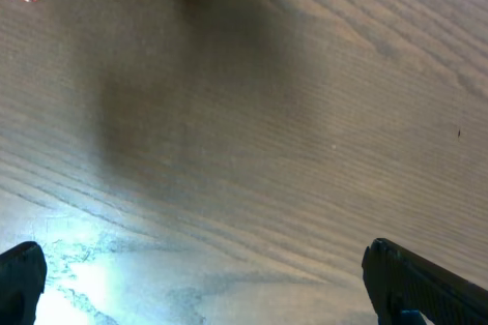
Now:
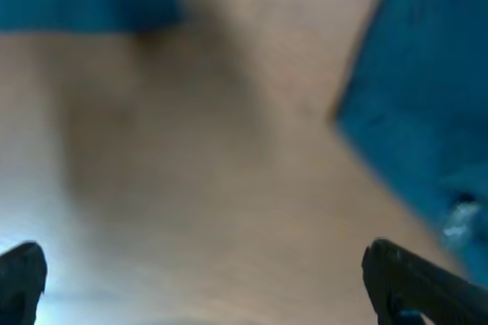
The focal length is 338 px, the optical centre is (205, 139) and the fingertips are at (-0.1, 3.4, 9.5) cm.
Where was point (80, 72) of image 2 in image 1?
[132, 24]
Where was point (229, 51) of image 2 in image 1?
out of view
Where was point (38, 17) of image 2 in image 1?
out of view
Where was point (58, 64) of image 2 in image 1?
[110, 16]
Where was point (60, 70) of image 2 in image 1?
[113, 22]
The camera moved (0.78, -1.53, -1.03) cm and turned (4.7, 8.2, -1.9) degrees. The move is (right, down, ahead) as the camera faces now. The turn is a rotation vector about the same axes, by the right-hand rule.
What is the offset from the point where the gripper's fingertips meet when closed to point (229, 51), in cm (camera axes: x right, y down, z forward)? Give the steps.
Same point in image 1: out of view, so can't triangulate
Estimated depth: about 27.7 cm
Right of the camera = (x - centre x) * depth / focal length = (229 - 205) * 27.7 / 338 = 2.0 cm
Down from the camera = (y - centre y) * depth / focal length = (51 - 139) * 27.7 / 338 = -7.2 cm
From the fingertips = (right, down, depth) - fingertips = (2.0, -7.2, 27.7) - (-0.1, 3.4, 9.5) = (2.1, -10.6, 18.2) cm
Would the fingertips close on that exact spot? no
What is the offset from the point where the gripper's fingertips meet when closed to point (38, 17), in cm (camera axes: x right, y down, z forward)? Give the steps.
Same point in image 1: out of view, so can't triangulate
Estimated depth: about 21.8 cm
Right of the camera: about -10.9 cm
Down from the camera: about -8.0 cm
From the fingertips = (right, down, depth) - fingertips = (-10.9, -8.0, 21.8) - (-0.1, 3.4, 9.5) = (-10.8, -11.4, 12.3) cm
Would the fingertips close on that exact spot? no
